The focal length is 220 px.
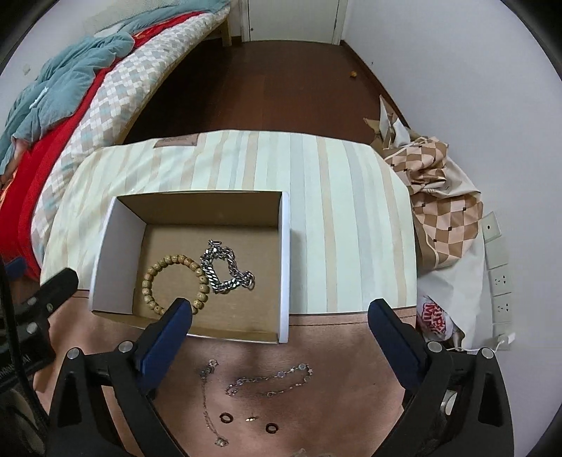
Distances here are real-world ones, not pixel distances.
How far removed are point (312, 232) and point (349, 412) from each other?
215mm

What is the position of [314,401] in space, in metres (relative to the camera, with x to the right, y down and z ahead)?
(0.037, 0.171, 0.178)

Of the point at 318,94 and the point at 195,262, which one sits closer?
the point at 195,262

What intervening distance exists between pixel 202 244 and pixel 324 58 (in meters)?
1.85

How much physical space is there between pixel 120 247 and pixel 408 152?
0.72m

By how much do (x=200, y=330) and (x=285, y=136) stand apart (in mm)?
273

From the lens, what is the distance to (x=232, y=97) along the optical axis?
3.312 ft

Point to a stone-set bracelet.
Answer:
(270, 381)

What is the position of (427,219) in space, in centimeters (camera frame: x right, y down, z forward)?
(44.4, -5.8, 53.6)

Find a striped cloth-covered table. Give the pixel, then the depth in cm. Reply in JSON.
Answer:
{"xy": [337, 218], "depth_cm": 24.9}

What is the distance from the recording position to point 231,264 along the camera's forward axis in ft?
0.74

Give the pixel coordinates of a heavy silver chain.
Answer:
(225, 271)

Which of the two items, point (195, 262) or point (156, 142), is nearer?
point (195, 262)

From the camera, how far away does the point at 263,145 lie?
0.29 metres

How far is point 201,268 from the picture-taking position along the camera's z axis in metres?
0.22

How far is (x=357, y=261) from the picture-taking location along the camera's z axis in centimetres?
23.2

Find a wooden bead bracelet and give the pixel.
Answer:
(155, 271)

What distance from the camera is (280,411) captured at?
174 mm

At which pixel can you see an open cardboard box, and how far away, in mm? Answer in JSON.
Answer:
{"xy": [285, 253], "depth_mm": 160}

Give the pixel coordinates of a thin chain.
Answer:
(206, 397)

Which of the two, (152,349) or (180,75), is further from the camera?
(180,75)

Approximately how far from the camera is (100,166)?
0.28 metres

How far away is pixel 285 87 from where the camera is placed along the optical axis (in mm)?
1055
